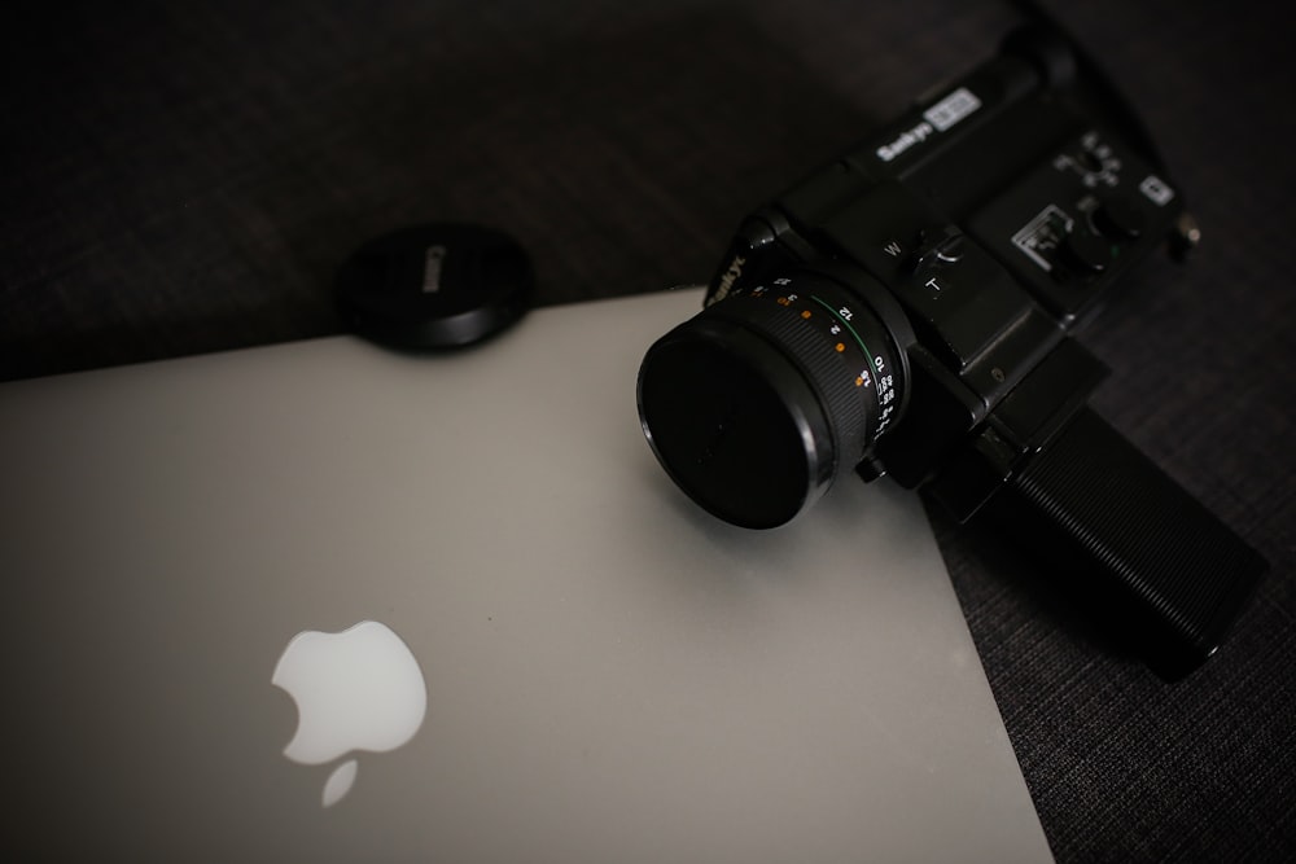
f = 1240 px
Quick check: width of the camera lens at (771, 397)? Use a full sentence.
The camera lens at (771, 397) measures 2.4 in across.
Please estimate how far the black lens cap at (434, 285) lies from the lens focus ring at (811, 363). Use a full sentence.
The black lens cap at (434, 285) and the lens focus ring at (811, 363) sit about 5.7 in from each other.
Determine whether the apple logo at (350, 697) is narrower than 0.8 in.
No
closer to camera: the black lens cap at (434, 285) or the camera lens at (771, 397)? Use a full sentence.
The black lens cap at (434, 285) and the camera lens at (771, 397) differ in depth, and the closer of them is the camera lens.
Can u tell how long the black lens cap at (434, 285) is
Use a full sentence.
The actual length of the black lens cap at (434, 285) is close to 2.6 in.
Can I get the width of the camera hand grip at (1137, 540)? Use a full sentence.
In reality, the camera hand grip at (1137, 540) is 1.7 in wide.
